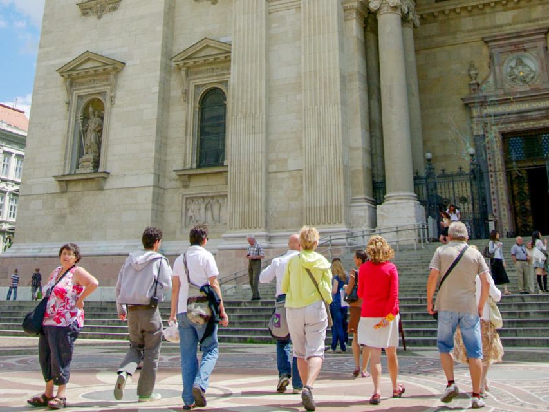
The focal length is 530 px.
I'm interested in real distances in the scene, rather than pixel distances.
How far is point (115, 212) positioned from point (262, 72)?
8.19 meters

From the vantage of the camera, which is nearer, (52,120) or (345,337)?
(345,337)

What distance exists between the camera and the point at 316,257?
5598 millimetres

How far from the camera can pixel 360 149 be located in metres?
18.0

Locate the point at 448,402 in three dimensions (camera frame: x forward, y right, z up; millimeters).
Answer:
(5048, 1653, -1871)

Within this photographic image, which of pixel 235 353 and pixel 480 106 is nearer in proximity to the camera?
pixel 235 353

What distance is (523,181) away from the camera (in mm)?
21612

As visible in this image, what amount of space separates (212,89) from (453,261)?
1830 cm

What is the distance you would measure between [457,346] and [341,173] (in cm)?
1219

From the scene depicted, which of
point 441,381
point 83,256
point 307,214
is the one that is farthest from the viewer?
point 83,256

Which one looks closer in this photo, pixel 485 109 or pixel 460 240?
pixel 460 240

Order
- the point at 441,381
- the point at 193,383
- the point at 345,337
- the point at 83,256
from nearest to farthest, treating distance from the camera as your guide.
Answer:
the point at 193,383
the point at 441,381
the point at 345,337
the point at 83,256

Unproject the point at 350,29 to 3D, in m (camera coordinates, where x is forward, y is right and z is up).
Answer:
(19.26, 2.75, 6.40)

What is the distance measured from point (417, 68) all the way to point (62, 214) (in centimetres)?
1660

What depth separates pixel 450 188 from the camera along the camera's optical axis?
2050 cm

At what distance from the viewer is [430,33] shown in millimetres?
23470

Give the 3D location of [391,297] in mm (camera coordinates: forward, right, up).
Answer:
(5633, 1243, -973)

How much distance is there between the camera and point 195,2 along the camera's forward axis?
2306cm

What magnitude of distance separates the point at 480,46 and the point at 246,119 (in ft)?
36.4

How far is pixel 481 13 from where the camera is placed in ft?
74.8

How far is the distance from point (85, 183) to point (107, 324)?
9.28m

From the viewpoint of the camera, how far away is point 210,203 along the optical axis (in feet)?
69.0

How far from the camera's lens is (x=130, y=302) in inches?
216
